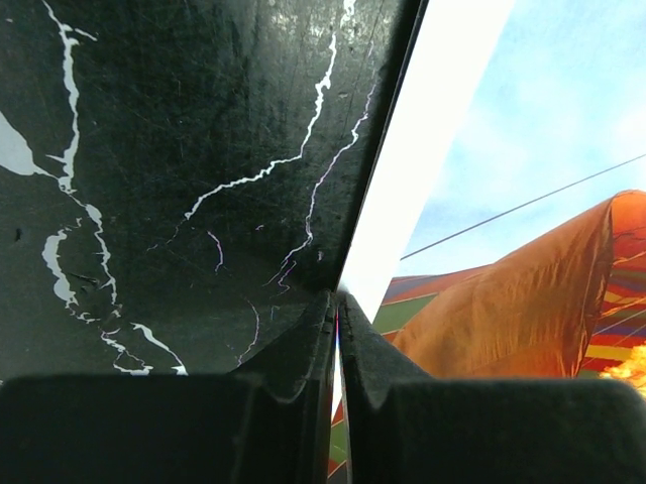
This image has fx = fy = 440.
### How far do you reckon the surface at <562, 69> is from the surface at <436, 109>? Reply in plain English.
Around 0.031m.

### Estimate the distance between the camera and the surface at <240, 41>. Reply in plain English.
About 0.084m.

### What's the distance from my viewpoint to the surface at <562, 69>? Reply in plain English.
It's about 0.100m away.

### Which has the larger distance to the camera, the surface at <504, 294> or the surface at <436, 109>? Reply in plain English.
The surface at <504, 294>.

